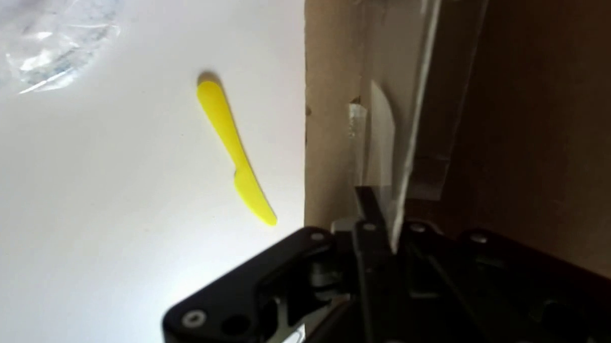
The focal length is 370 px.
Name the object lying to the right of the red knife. There's no red knife; the knife is yellow.
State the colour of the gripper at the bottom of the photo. Black
Give the depth of the yellow knife seen at column 234, row 152 relative to the camera. About 14.6 inches from the camera.
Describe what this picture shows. A small plastic knife lies on a white surface beside a brown cardboard-like edge, with crumpled clear plastic in the upper left corner and a black gripper at the bottom.
